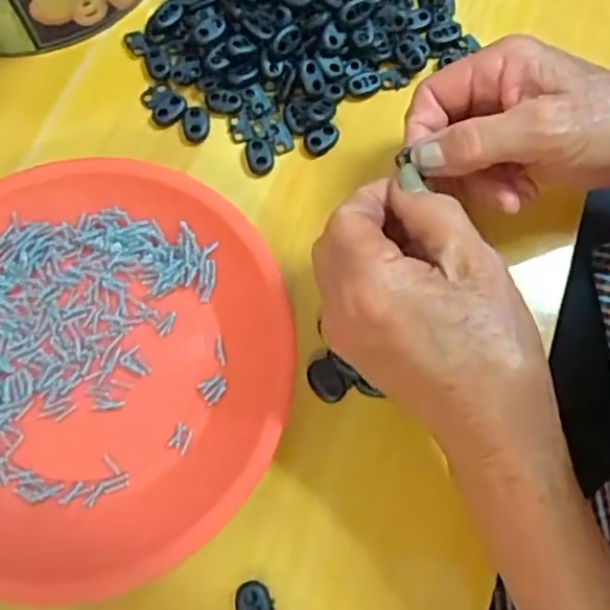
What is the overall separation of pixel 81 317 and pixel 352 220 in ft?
0.50

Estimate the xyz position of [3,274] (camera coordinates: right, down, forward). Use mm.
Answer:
(-152, -17, 350)

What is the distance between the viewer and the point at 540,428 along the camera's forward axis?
0.25 meters

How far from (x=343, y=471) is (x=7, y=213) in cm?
20.8

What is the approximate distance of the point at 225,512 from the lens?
0.31 m

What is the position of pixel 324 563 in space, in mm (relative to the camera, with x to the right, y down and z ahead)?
(9, 112, 324)

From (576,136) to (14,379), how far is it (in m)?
0.28

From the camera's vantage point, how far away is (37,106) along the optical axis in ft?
1.25

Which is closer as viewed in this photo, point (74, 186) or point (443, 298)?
point (443, 298)

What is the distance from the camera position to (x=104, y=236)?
35.4cm

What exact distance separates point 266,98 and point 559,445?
23.8 cm

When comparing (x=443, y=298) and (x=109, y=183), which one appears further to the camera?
(x=109, y=183)

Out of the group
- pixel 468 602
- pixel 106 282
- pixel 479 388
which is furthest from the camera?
pixel 106 282

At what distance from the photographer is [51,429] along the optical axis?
1.096ft

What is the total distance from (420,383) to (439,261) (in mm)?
48

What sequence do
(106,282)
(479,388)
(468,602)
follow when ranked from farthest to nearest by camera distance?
1. (106,282)
2. (468,602)
3. (479,388)

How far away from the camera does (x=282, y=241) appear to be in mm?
362

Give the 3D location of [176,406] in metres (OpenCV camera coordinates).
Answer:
(-0.061, 0.046, 0.339)

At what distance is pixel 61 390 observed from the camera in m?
0.34

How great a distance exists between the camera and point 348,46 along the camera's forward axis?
1.237 ft

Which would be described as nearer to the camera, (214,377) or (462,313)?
(462,313)

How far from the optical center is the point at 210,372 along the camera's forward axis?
34.4 centimetres

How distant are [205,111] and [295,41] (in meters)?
0.07
